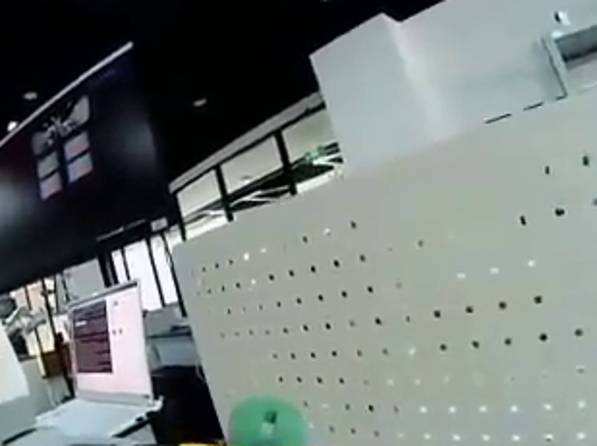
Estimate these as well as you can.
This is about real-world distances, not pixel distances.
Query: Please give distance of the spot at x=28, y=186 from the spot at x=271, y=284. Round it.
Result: Approximately 66 cm.
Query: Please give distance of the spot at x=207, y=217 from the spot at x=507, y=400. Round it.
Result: Approximately 507 cm.
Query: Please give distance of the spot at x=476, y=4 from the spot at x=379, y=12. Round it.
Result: Approximately 76 cm.
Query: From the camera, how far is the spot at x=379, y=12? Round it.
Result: Approximately 279 cm.
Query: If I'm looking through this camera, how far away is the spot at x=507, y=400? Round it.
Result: Approximately 25 cm.
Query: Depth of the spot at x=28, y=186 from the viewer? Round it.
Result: Approximately 73 cm.
